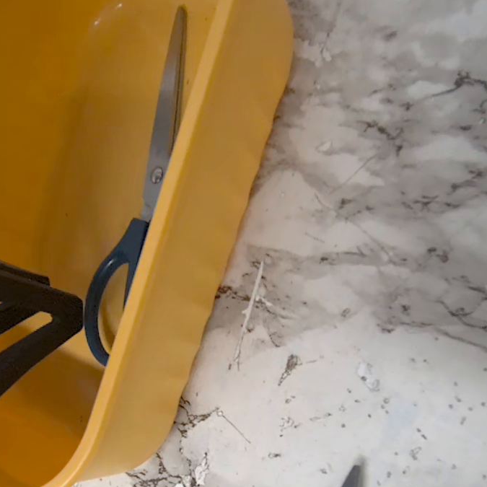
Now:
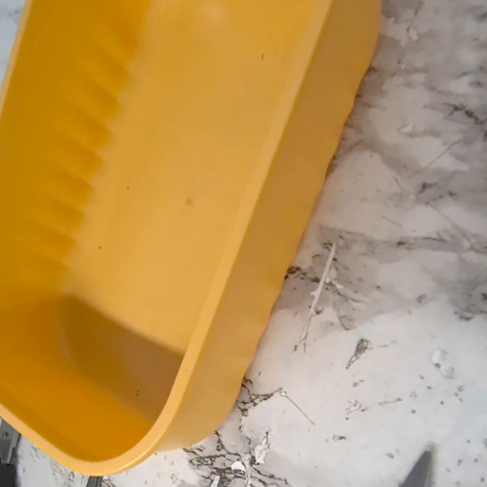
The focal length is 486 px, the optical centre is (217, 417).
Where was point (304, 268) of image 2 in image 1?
[235, 287]
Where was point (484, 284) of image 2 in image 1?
[403, 296]
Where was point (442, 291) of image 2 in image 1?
[365, 304]
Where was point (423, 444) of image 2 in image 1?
[354, 458]
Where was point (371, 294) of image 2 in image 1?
[299, 310]
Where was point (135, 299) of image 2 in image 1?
hidden
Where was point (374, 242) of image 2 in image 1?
[299, 259]
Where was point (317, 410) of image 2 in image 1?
[252, 428]
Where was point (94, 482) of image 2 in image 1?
out of view
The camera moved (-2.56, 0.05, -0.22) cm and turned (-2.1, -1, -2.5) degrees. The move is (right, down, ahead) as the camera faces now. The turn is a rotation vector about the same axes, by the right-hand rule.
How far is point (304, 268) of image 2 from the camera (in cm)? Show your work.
Same point in image 1: (235, 287)
Lens distortion: small, but non-square pixels can throw off triangulation
Depth ≈ 22.4 cm
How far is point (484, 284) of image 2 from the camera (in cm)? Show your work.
Same point in image 1: (403, 296)
Lens distortion: small, but non-square pixels can throw off triangulation
Depth ≈ 18.6 cm
